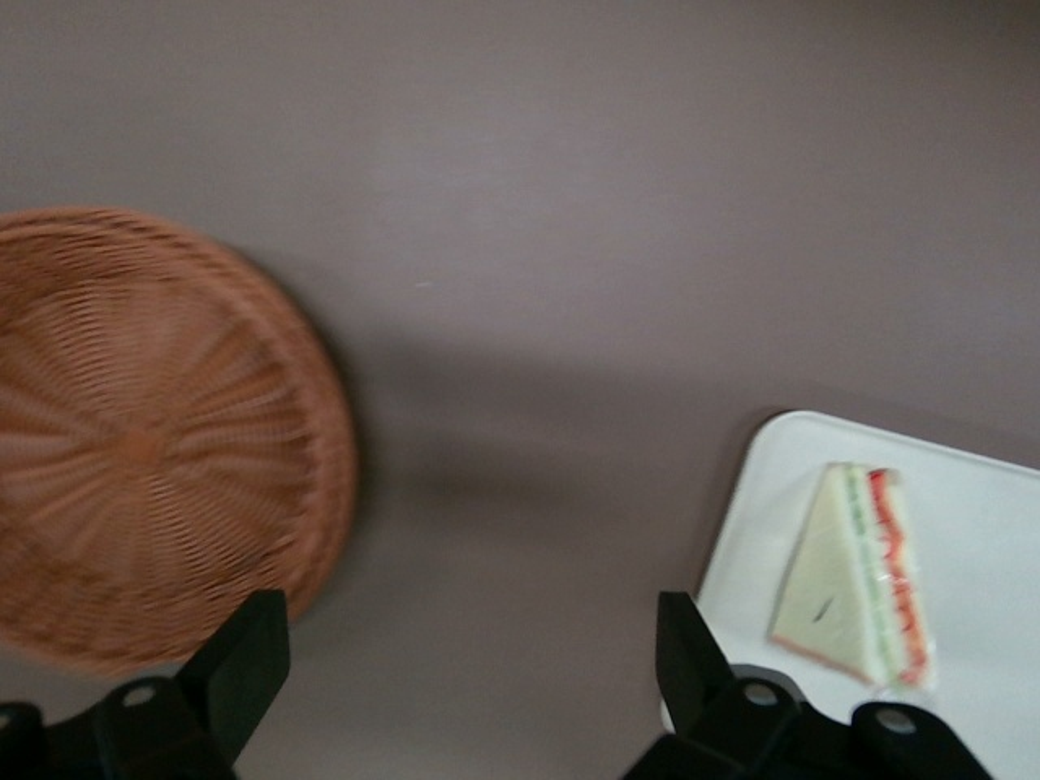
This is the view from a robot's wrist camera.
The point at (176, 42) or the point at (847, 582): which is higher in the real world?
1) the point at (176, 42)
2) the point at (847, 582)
2)

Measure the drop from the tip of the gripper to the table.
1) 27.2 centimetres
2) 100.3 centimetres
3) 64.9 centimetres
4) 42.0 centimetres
1)

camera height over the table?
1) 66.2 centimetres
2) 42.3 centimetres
2)

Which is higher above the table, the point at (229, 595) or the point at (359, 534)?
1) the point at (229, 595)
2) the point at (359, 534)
1)

